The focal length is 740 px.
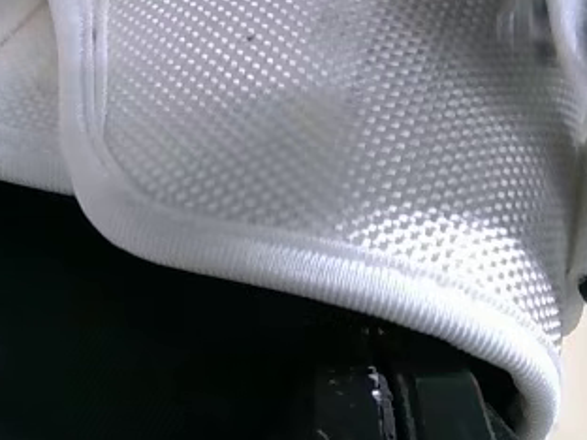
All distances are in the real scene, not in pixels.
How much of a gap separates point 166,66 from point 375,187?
0.108 feet

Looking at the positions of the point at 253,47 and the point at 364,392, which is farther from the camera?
the point at 253,47

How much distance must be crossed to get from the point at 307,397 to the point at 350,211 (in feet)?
0.067

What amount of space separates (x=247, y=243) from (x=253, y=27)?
3.2cm

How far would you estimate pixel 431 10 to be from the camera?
0.094m

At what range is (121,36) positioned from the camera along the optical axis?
0.334 feet

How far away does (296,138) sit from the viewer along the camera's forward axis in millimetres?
85

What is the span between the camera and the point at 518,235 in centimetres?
8.5

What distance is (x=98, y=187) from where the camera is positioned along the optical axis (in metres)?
0.089

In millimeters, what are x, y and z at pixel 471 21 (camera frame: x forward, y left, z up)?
(94, -22, 24)

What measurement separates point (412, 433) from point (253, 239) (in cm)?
2.6

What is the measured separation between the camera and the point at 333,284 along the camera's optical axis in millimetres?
75

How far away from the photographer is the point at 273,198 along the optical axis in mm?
81

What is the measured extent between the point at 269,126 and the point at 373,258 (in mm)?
21

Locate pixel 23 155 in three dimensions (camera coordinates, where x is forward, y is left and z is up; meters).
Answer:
(0.103, 0.037, 0.009)

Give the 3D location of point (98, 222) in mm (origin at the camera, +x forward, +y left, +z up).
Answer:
(88, 23, -1)

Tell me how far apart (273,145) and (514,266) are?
1.19 inches

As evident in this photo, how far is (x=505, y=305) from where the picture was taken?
3.09 inches

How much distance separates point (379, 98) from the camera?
0.087m
